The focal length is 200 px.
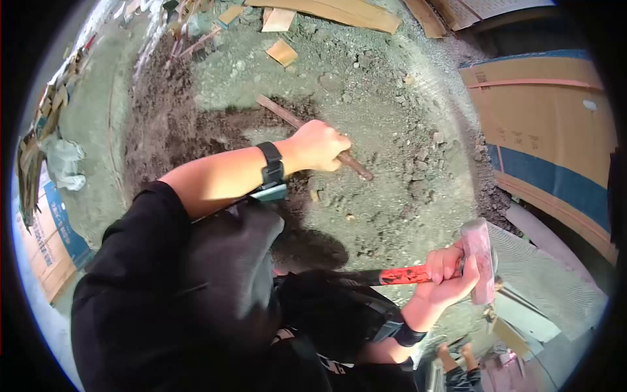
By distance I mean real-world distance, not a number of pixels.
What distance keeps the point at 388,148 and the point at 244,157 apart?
38.0 cm

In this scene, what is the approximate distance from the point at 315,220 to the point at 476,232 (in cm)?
44.1

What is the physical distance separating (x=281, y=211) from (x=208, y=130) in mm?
301

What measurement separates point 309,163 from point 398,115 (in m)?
0.304

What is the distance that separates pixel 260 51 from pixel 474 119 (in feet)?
2.071

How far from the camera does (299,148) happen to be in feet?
0.981

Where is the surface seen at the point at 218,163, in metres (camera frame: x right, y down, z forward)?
(-0.121, -0.043, 0.220)

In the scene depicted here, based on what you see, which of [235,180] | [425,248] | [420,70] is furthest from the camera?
[425,248]

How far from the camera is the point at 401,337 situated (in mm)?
240

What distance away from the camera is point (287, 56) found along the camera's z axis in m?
0.402

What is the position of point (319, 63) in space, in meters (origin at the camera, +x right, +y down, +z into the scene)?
(0.004, -0.331, 0.410)

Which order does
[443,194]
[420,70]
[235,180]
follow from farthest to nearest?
[443,194] > [420,70] > [235,180]

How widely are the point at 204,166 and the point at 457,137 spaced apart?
2.041ft

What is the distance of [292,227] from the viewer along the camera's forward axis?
59.1 cm

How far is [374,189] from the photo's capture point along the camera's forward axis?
0.544 meters

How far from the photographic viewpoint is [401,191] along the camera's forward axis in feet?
1.765

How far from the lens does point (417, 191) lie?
51.3 centimetres

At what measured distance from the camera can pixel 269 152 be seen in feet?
0.907

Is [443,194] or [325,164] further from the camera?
[443,194]

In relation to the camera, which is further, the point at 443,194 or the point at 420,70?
the point at 443,194

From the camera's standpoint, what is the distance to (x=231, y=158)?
0.758 feet

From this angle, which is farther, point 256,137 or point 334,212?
point 334,212

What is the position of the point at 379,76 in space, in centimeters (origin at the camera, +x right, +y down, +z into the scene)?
(15.0, -29.7, 40.5)
